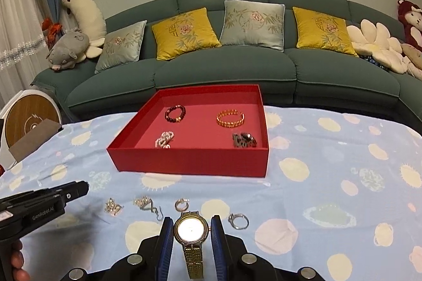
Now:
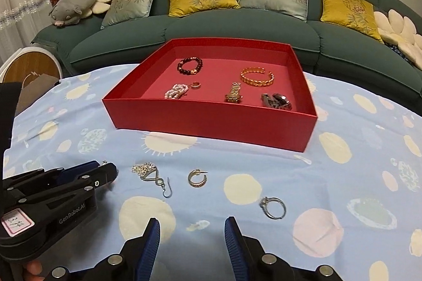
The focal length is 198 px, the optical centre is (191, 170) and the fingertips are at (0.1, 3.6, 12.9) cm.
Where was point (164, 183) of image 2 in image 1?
[157, 211]
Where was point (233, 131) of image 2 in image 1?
[208, 167]
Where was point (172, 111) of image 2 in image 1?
[161, 156]
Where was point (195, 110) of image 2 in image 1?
[179, 154]
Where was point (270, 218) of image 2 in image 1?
[236, 229]
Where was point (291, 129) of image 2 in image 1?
[253, 161]
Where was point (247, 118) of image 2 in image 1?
[218, 157]
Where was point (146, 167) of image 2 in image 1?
[143, 200]
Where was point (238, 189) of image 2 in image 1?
[212, 211]
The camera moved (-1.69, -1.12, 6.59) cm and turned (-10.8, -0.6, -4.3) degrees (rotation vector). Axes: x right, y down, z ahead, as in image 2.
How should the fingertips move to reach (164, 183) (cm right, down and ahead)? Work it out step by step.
Same point in image 1: (157, 211)
Lens distortion: too large to triangulate
Depth by eye ≈ 18.8 cm
Right of the camera = (x - centre x) * depth / focal length = (164 - 191) * 18.8 / 198 = -2.6 cm
Down from the camera = (y - centre y) * depth / focal length = (183 - 170) * 18.8 / 198 = 1.2 cm
From the fingertips = (right, down, depth) - fingertips = (-2.6, 1.2, 18.8) - (0.1, 3.6, 12.9) = (-2.7, -2.4, 5.9) cm
Is that point where the fingertips would close? no
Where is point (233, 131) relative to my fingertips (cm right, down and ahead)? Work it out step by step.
Same point in image 1: (208, 167)
Lens distortion: too large to triangulate
Depth by eye ≈ 19.6 cm
Right of the camera ≈ 4.3 cm
Down from the camera ≈ -4.0 cm
From the fingertips = (right, down, depth) - fingertips = (4.3, -4.0, 19.6) - (0.1, 3.6, 12.9) = (4.2, -7.6, 6.7) cm
Is that point where the fingertips would close? no
